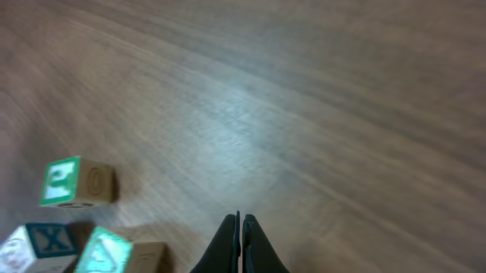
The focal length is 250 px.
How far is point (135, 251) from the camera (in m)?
0.133
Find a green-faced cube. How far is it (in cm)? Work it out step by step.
Pixel: (76, 182)
Endpoints: (78, 156), (78, 207)
Span in pixels = 207 - 156 = 51 px
True span: about 3.5 cm
Depth = focal length * true span / span in pixels = 250 * 3.5 / 51 = 17.2 cm
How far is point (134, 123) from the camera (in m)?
0.198
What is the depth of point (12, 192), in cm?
21.8
